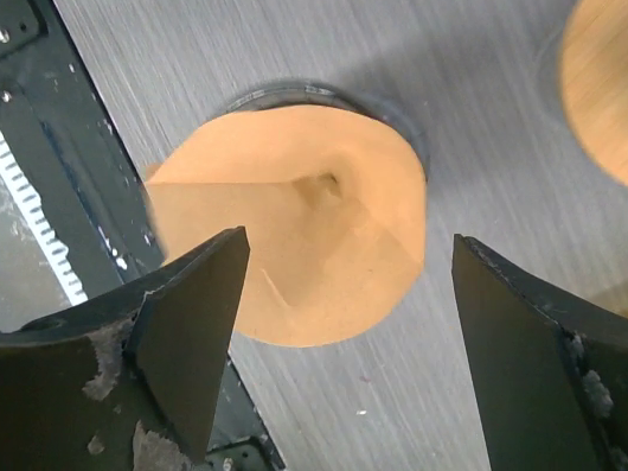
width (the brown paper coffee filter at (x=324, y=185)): 10.8 cm.
